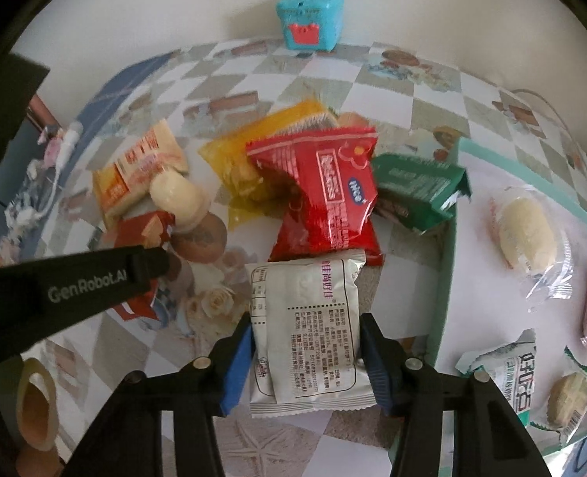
(1) Determine the distance from the point at (180, 218) to the point at (376, 257).
[A] 32.7 centimetres [B] 9.1 centimetres [C] 21.3 centimetres [D] 13.9 centimetres
Solution: [D]
(2) Determine the distance from the point at (308, 124) to the point at (111, 218).
[A] 5.0 centimetres [B] 18.7 centimetres [C] 9.7 centimetres [D] 36.1 centimetres
Solution: [B]
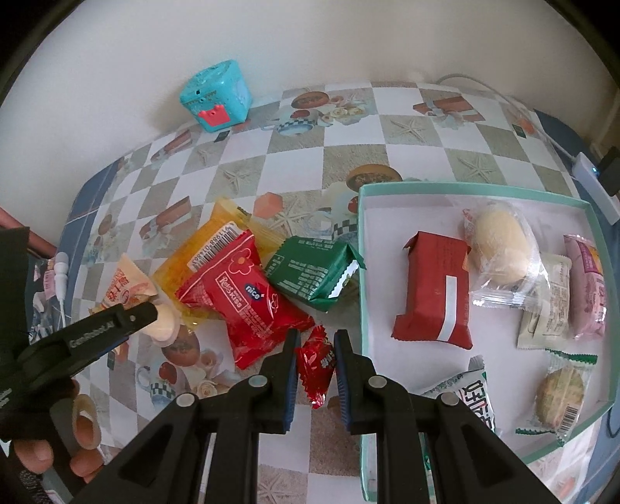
(3) Determine the distance from the point at (162, 128) to the point at (329, 392).
[A] 51.2 centimetres [B] 28.6 centimetres [C] 15.9 centimetres
Solution: [A]
(4) Determine the distance from the point at (188, 195) to the point at (422, 402).
[A] 15.0 centimetres [B] 30.1 centimetres
Solution: [B]
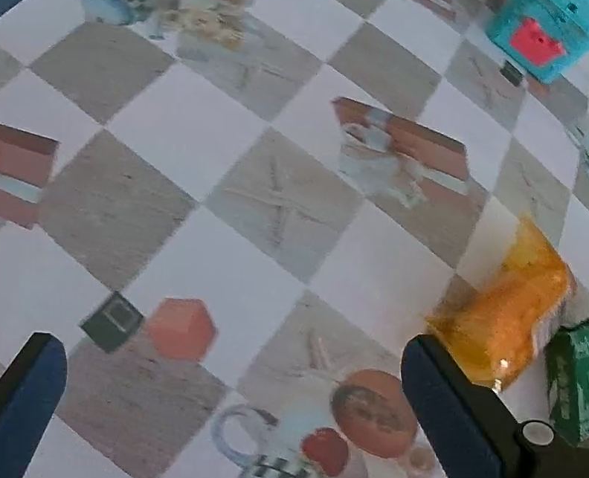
(5) Determine the distance from the point at (413, 245) to the point at (415, 309).
[A] 2.1 centimetres [B] 1.3 centimetres [C] 3.5 centimetres [D] 5.9 centimetres
Solution: [C]
(6) Determine the distance from the point at (468, 443) to the point at (14, 441).
[A] 16.0 centimetres [B] 9.0 centimetres
Solution: [B]
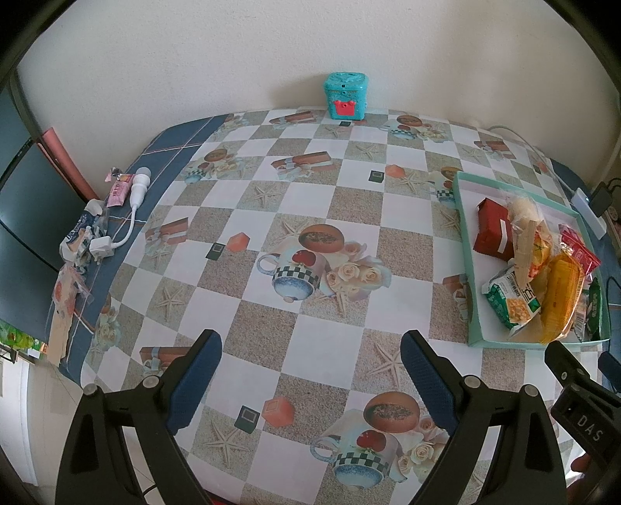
(7) Determine the distance from the point at (446, 338) to the point at (254, 234).
[A] 8.5 centimetres [B] 17.5 centimetres [C] 12.2 centimetres [D] 25.2 centimetres
Solution: [D]
(8) Determine the distance from the point at (485, 124) to the point at (336, 155).
[A] 38.0 centimetres [B] 19.6 centimetres
Solution: [A]
